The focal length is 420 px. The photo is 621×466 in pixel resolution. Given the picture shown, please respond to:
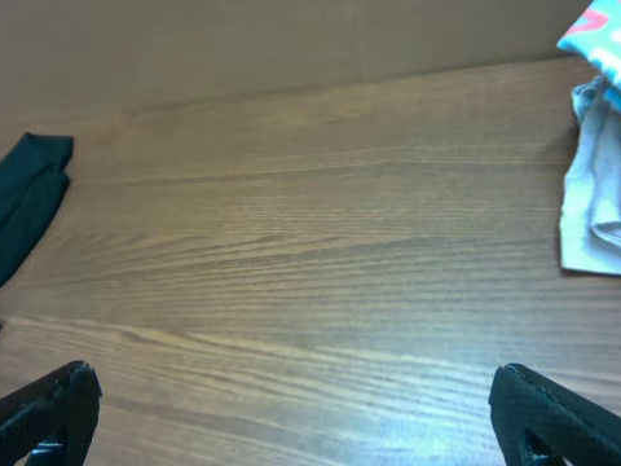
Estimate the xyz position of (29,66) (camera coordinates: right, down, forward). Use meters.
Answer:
(-0.452, -0.267, 0.649)

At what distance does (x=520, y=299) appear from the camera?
14.41 inches

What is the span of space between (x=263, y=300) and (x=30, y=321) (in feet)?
1.008

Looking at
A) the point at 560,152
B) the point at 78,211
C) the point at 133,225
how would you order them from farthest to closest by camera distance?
the point at 78,211
the point at 133,225
the point at 560,152

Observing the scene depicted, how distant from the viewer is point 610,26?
30.9cm

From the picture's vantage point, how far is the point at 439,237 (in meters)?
0.419

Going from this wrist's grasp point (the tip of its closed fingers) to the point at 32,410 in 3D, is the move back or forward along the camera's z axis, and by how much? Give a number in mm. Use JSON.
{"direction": "back", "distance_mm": 25}

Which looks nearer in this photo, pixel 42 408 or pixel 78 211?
pixel 42 408

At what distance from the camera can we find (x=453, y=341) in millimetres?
361

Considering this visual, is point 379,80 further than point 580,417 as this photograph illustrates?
Yes

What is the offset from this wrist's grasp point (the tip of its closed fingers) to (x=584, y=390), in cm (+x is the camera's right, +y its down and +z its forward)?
(20.7, 8.2, 22.2)

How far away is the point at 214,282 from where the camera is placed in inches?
18.14

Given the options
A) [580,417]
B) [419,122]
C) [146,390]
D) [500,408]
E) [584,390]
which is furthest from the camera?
[419,122]

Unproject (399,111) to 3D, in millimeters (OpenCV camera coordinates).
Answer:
(111, -152, 531)

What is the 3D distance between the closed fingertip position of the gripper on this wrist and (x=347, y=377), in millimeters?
290

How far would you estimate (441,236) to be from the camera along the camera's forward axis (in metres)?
0.419

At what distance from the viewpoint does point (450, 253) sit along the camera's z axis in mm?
407

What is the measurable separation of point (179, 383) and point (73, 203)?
1.176ft

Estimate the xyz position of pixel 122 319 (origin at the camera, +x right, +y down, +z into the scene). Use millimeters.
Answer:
(-214, 98, 466)

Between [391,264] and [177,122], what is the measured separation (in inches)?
16.69

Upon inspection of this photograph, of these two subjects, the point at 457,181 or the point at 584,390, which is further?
the point at 457,181

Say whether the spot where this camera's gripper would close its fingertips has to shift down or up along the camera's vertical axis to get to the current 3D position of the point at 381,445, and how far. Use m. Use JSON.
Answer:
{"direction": "down", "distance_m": 0.133}

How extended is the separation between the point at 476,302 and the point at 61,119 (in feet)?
2.517

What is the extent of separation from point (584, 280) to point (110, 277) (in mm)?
498

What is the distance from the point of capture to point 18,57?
25.00 inches

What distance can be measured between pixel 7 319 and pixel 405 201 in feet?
1.673

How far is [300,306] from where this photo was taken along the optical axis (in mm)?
418
